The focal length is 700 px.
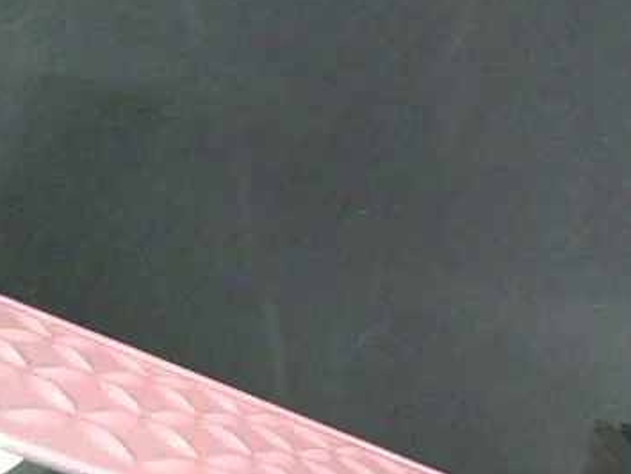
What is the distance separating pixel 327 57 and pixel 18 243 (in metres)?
0.06

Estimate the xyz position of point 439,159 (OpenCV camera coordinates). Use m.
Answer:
(0.024, -0.015, 0.135)

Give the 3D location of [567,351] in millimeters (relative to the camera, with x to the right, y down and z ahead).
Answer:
(53, 24, 145)

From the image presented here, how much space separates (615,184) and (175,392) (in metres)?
0.10

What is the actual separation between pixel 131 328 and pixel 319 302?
0.04 metres

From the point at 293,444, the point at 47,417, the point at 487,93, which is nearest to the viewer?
the point at 47,417

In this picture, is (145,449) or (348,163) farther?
(348,163)

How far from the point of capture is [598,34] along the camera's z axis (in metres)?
0.14

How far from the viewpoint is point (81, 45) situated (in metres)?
0.12

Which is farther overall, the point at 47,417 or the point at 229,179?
the point at 229,179

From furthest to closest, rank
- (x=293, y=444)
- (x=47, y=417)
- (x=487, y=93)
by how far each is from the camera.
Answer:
(x=487, y=93) > (x=293, y=444) > (x=47, y=417)

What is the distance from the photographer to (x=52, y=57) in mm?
120

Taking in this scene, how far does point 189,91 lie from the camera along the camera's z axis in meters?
0.12

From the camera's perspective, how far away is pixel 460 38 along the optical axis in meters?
0.13

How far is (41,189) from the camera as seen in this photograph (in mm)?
123

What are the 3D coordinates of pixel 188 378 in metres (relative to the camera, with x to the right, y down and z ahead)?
(-0.022, 0.025, 0.124)

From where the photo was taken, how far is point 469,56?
0.440 ft

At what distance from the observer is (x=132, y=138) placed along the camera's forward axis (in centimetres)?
12.4

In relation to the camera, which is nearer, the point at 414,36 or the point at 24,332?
the point at 24,332

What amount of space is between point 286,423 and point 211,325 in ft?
0.07

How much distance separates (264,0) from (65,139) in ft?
0.14

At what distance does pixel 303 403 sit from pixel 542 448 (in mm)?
52

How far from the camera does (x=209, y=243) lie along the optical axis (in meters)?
0.13
